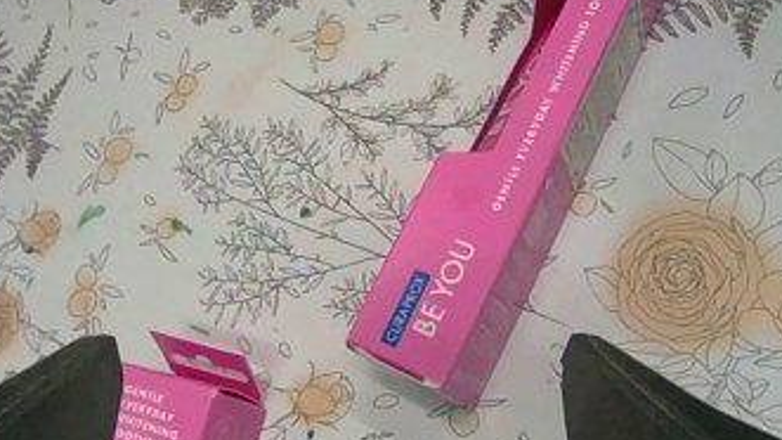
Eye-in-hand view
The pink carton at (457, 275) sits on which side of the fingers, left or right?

Right.

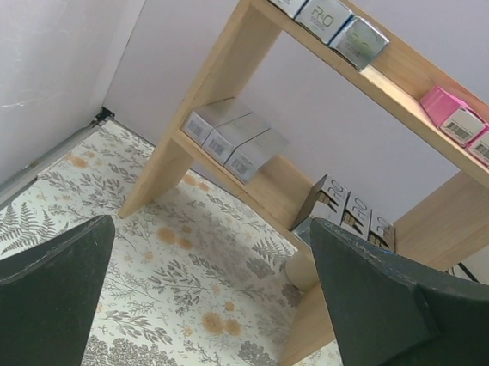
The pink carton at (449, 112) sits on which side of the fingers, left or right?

Right.

